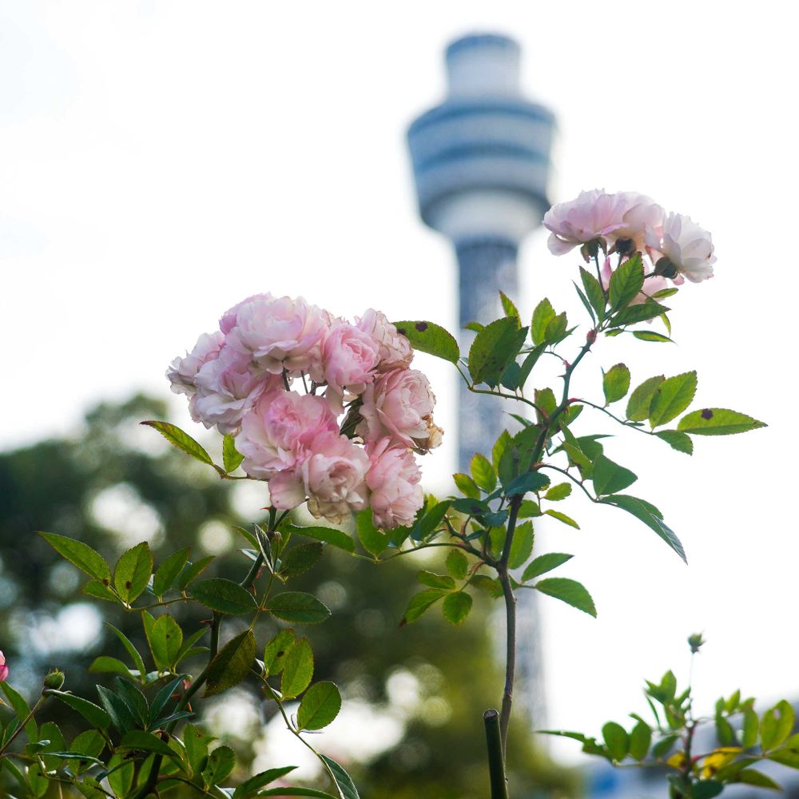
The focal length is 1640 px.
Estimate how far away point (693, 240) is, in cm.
75.5
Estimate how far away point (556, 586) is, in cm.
78.8
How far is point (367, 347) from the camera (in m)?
0.701
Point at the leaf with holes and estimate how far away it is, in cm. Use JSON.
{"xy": [430, 339], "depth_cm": 75.8}
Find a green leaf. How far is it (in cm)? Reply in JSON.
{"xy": [717, 422], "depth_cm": 76.6}
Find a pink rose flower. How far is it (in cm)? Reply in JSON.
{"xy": [278, 332], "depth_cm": 68.8}
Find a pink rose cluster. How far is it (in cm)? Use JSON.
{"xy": [316, 407], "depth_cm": 68.8}
